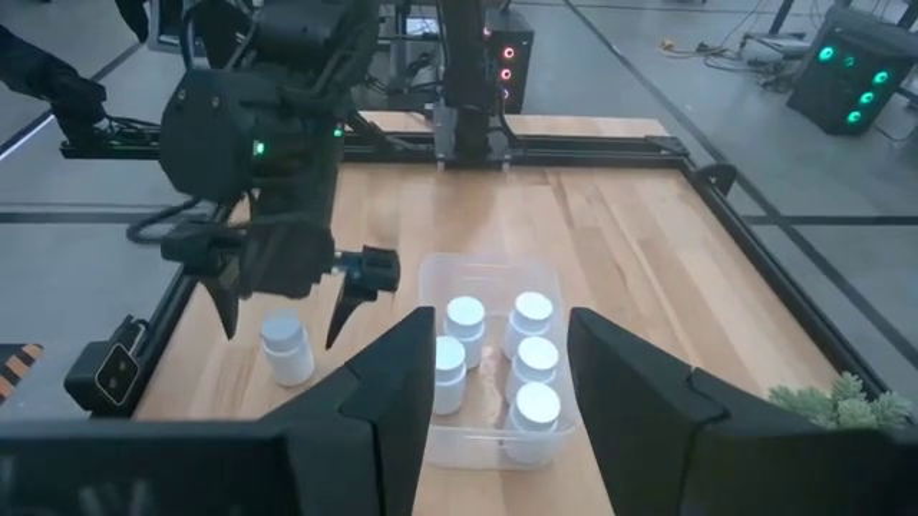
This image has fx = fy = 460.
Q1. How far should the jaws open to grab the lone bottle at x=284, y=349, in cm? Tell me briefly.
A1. Width-wise, the lone bottle at x=284, y=349 comes in at 4cm.

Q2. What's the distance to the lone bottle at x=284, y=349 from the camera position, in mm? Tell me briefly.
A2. From where the picture was taken, the lone bottle at x=284, y=349 is about 416mm away.

